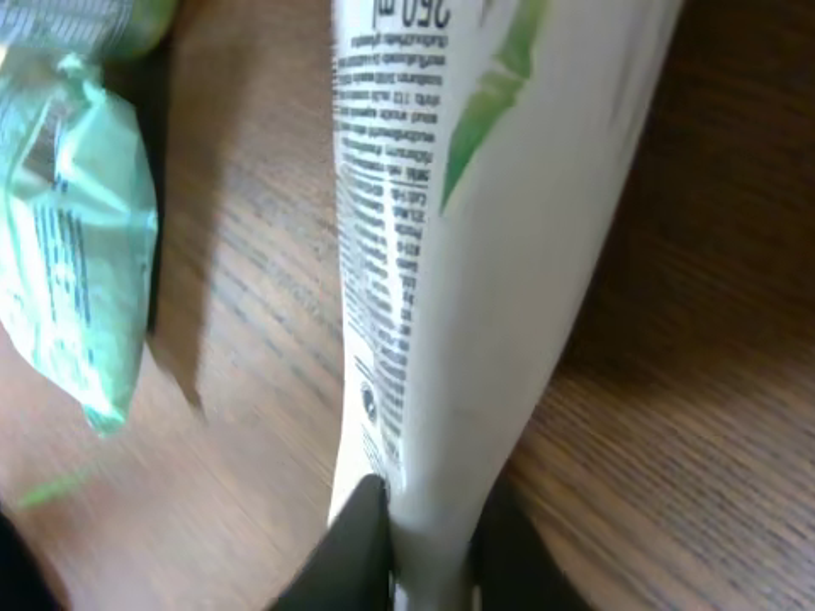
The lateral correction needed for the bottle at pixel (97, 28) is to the left.
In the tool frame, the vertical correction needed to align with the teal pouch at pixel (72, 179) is 3.8 centimetres up.
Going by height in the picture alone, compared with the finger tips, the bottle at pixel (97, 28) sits higher.
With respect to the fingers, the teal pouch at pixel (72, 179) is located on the left.
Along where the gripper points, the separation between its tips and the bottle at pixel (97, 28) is 9.0 centimetres.
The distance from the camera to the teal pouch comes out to 16.1 centimetres.
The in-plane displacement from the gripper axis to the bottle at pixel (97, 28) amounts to 8.7 centimetres left and 7.8 centimetres up.
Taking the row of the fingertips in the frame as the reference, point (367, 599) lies below it.
